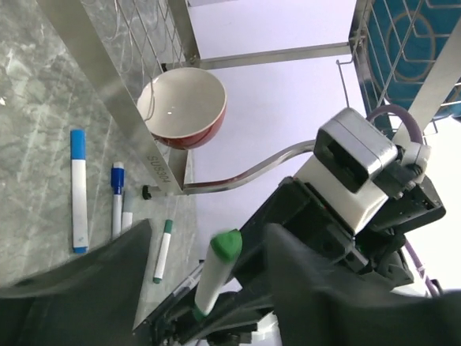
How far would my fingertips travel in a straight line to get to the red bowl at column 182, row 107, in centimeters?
31.1 cm
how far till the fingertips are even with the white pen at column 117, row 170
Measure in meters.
0.179 m
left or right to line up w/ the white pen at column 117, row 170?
left
